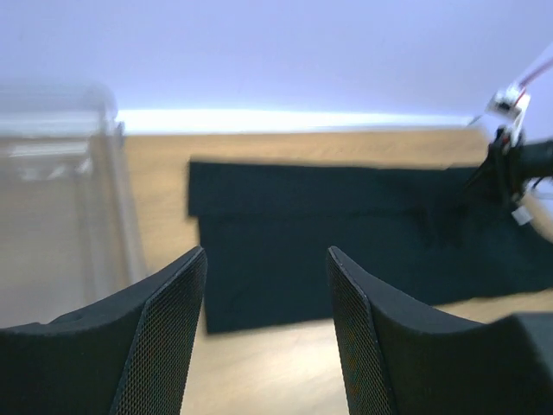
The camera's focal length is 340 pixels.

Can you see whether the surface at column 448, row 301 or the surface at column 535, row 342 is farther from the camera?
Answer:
The surface at column 448, row 301 is deeper.
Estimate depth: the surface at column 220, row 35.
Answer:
Maybe 19.0 inches.
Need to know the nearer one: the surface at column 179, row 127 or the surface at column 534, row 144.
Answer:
The surface at column 534, row 144.
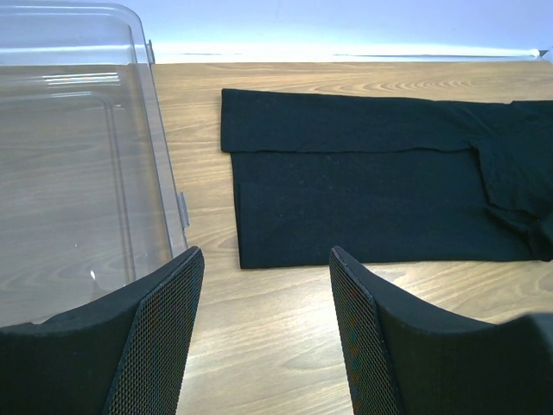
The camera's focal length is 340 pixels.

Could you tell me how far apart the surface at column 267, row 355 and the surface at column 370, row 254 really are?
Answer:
Best guess: 7.0 inches.
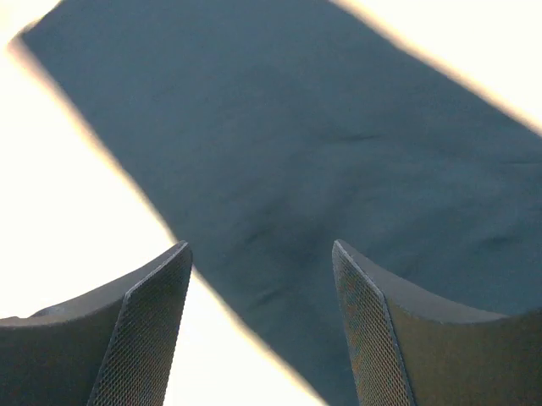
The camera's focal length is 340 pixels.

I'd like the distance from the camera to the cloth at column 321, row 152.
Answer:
The depth is 11.7 inches.
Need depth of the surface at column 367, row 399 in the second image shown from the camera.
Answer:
Its depth is about 3.4 inches.
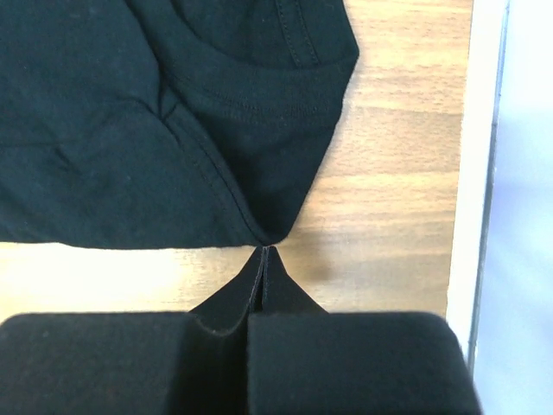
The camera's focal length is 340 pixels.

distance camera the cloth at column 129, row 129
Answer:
Around 5.9 inches.
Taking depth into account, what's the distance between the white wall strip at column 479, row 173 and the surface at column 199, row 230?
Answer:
Estimated: 5.6 inches.
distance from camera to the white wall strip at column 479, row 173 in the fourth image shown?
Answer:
The camera is 6.7 inches from the white wall strip at column 479, row 173 in the fourth image shown.
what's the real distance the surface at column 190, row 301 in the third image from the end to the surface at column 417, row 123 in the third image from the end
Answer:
Somewhere around 21.2 inches.
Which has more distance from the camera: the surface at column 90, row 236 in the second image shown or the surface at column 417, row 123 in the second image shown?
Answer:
The farther one is the surface at column 417, row 123 in the second image shown.
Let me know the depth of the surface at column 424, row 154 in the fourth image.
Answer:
Estimated at 6.7 inches.
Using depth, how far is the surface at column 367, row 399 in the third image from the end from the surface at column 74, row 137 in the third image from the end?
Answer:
Best guess: 18.4 inches.
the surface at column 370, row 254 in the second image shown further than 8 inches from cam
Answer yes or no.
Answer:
Yes
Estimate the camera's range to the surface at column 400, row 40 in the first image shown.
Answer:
It's 23.4 inches away.
